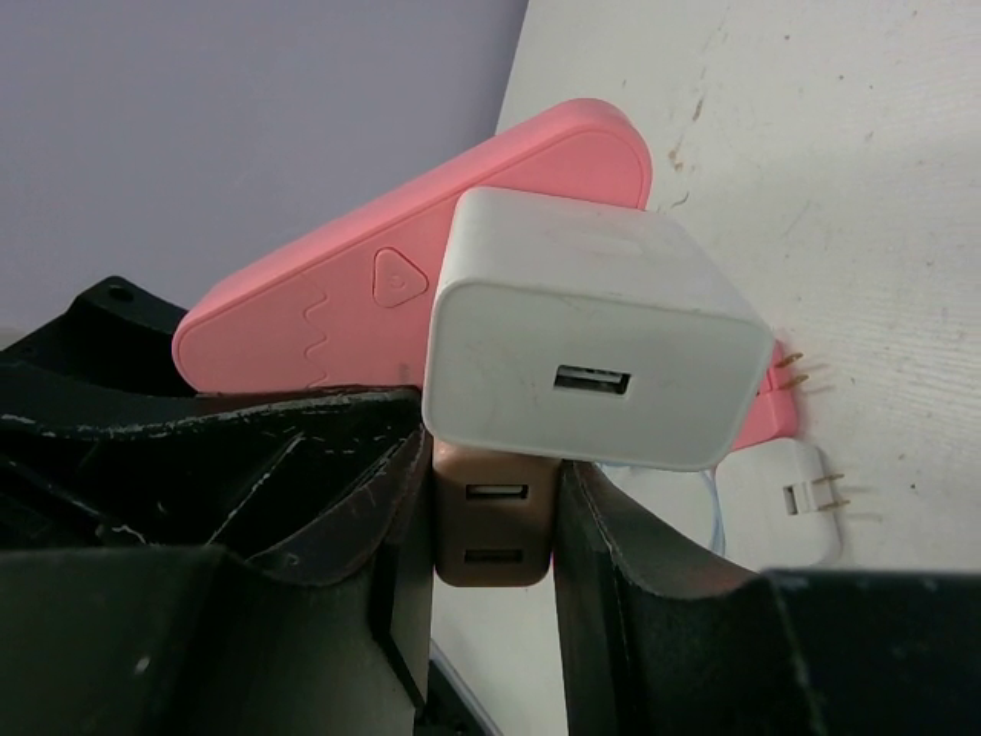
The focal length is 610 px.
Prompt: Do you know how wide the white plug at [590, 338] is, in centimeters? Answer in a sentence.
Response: The width across the white plug at [590, 338] works out to 5.3 cm.

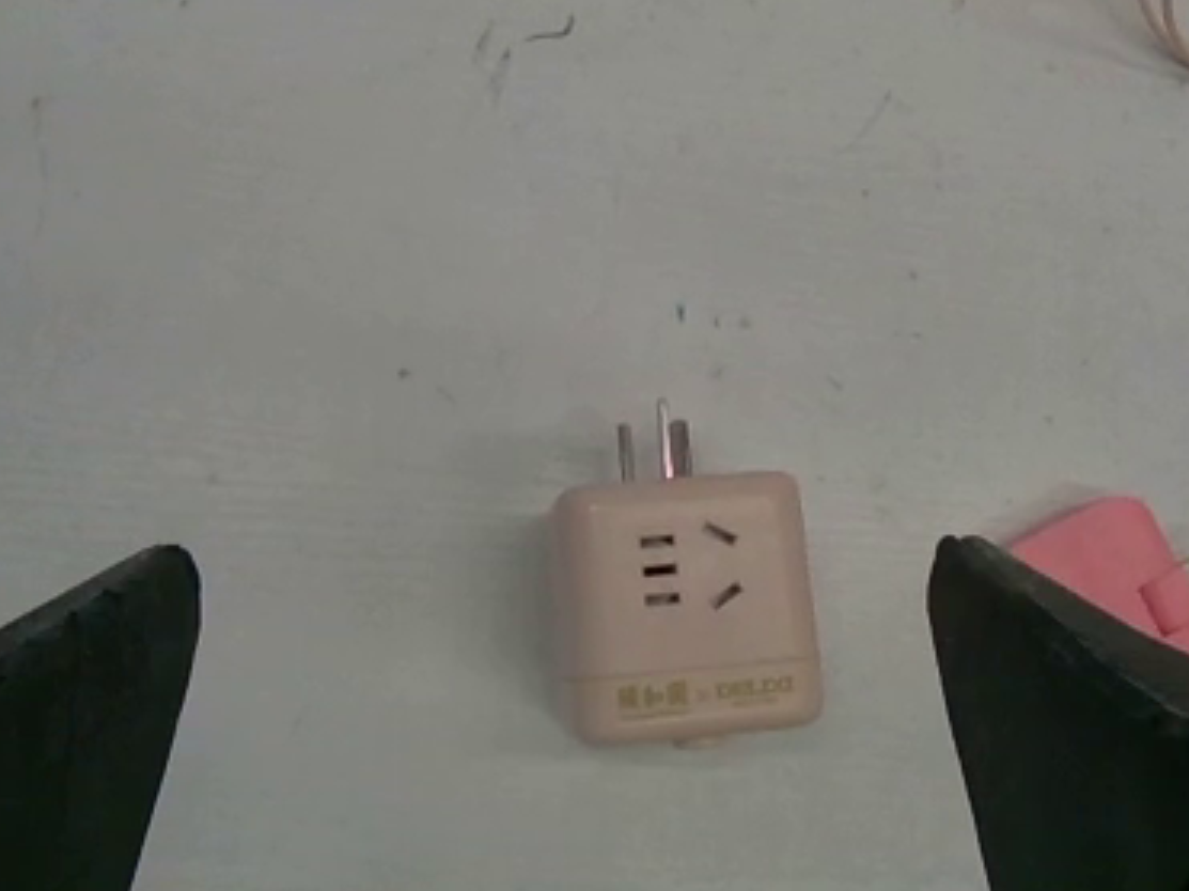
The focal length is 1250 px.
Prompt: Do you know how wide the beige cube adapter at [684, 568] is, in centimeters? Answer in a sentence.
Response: The width across the beige cube adapter at [684, 568] works out to 5.7 cm.

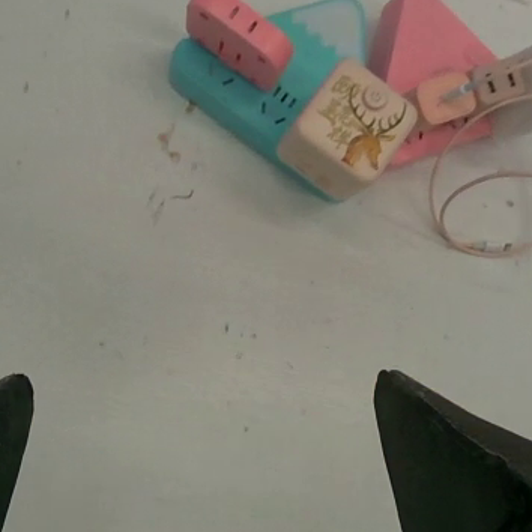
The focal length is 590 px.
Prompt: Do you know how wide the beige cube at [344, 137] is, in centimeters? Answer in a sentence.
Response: The width across the beige cube at [344, 137] works out to 5.4 cm.

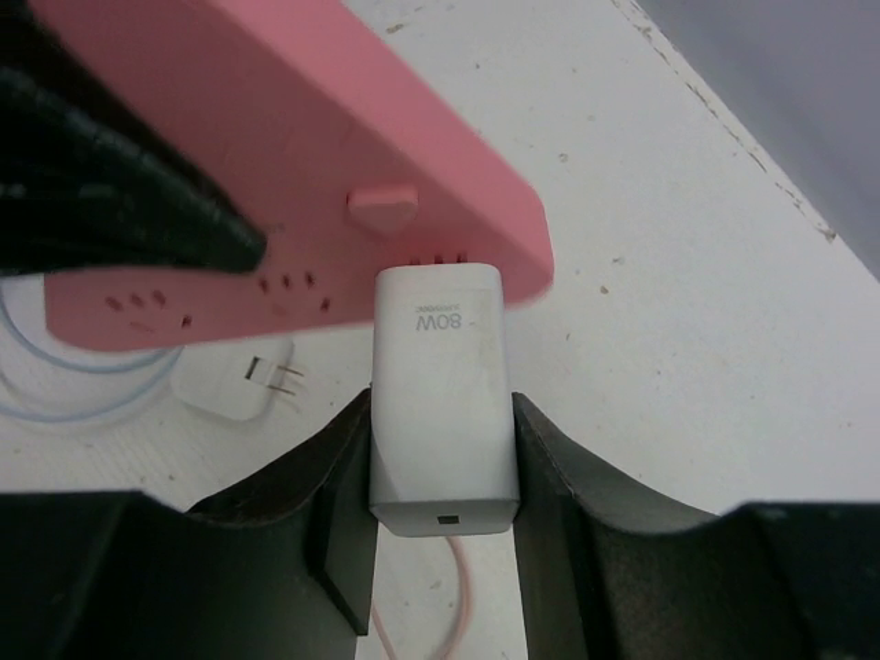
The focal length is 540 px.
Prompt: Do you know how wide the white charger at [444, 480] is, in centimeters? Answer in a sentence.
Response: The width across the white charger at [444, 480] works out to 3.0 cm.

